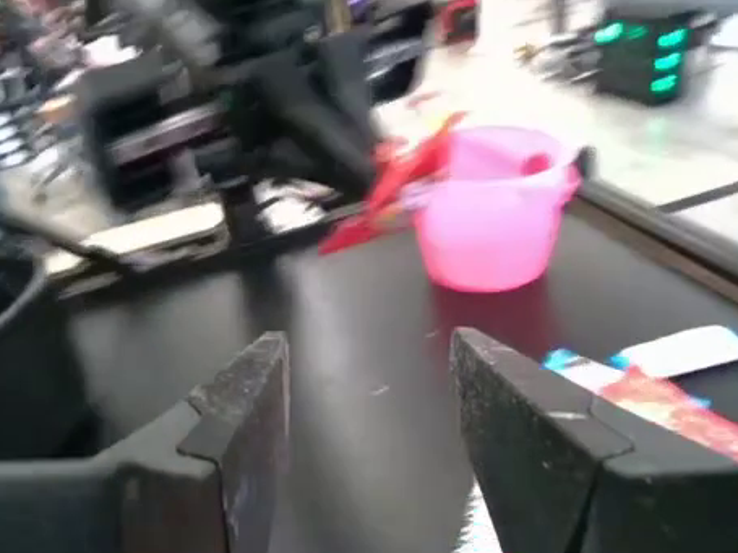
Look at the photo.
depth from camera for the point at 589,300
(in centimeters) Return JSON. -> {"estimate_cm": 47.6}
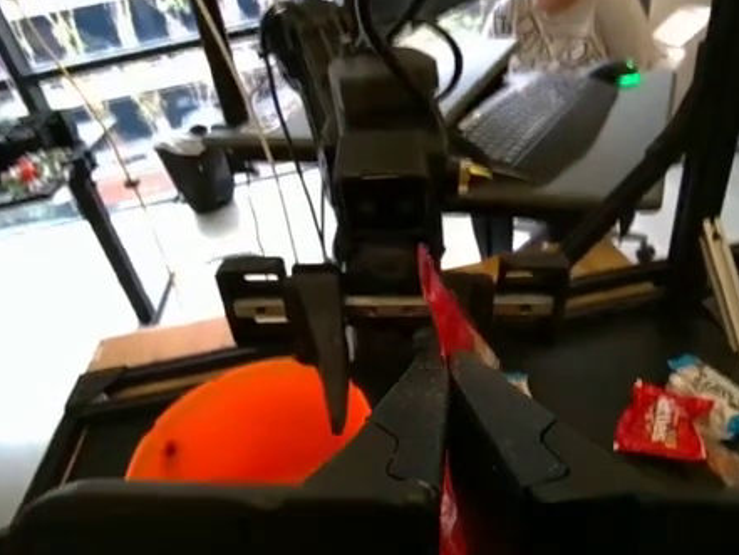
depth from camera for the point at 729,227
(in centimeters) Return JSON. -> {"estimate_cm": 222.1}
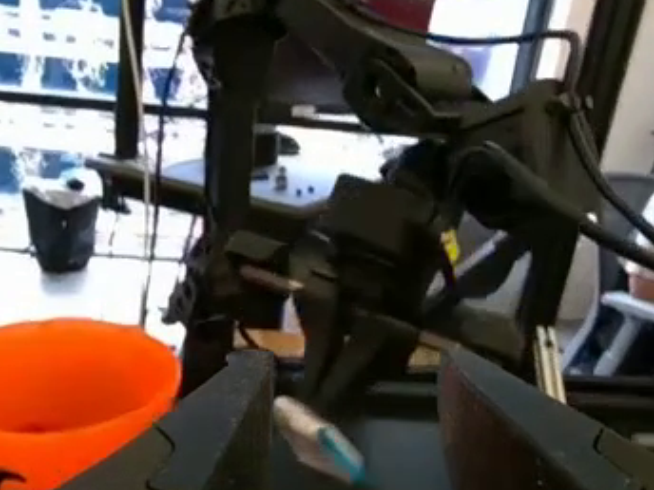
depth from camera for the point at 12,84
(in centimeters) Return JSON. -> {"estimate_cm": 323.2}
